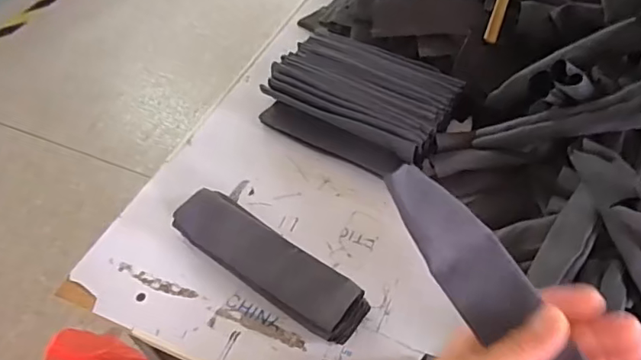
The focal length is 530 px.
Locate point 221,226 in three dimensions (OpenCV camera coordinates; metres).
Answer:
(-0.087, 0.043, 0.483)

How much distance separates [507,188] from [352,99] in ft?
0.617

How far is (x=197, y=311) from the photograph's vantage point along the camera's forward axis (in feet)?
1.520

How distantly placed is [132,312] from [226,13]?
1.855m

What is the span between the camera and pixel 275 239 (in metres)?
0.462

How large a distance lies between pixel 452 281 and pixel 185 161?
0.349 meters

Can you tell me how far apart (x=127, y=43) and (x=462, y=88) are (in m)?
1.662

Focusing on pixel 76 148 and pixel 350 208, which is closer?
pixel 350 208

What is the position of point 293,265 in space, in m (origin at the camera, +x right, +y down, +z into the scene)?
(-0.021, 0.073, 0.449)

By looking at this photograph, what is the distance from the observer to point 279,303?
1.430 feet

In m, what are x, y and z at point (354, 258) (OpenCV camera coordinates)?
(0.033, 0.073, 0.491)

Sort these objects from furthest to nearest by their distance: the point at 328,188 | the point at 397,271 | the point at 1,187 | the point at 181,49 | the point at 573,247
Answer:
the point at 181,49, the point at 1,187, the point at 328,188, the point at 397,271, the point at 573,247

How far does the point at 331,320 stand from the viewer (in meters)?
0.413

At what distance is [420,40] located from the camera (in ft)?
1.974

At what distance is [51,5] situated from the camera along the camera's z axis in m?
2.214

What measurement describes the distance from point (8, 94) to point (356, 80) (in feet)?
5.278

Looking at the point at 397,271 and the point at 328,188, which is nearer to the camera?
the point at 397,271

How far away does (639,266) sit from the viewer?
0.379 meters

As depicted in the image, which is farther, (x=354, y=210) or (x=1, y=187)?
(x=1, y=187)

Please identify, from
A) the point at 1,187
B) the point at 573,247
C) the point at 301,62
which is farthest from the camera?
the point at 1,187

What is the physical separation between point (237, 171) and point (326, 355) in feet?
0.720

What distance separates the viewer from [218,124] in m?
0.598

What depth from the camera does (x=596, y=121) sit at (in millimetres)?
430
